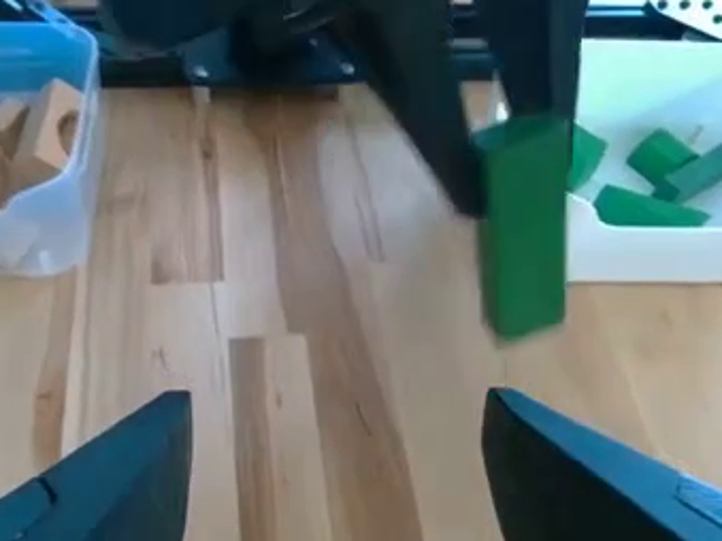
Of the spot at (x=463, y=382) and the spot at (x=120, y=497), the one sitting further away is the spot at (x=463, y=382).
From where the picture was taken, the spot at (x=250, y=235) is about 435 millimeters away.
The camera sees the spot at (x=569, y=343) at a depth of 419 millimeters.
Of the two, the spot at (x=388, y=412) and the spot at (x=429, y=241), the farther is the spot at (x=429, y=241).
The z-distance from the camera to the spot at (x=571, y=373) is 407 millimeters.
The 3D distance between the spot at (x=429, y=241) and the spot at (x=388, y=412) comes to 126 millimeters.
